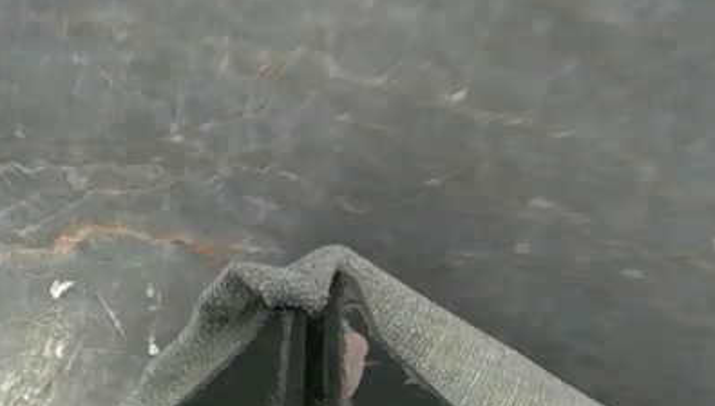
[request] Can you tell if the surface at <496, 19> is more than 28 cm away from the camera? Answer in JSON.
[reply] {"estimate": true}
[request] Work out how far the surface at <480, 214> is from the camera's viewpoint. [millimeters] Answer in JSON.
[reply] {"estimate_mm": 378}
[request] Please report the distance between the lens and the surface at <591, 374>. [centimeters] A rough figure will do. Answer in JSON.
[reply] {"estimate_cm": 38}
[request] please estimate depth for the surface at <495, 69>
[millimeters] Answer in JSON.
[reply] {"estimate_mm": 391}
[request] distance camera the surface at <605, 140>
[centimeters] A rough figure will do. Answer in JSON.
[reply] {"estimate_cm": 40}
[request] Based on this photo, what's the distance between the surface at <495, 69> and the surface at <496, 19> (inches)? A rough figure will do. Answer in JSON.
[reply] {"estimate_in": 1}
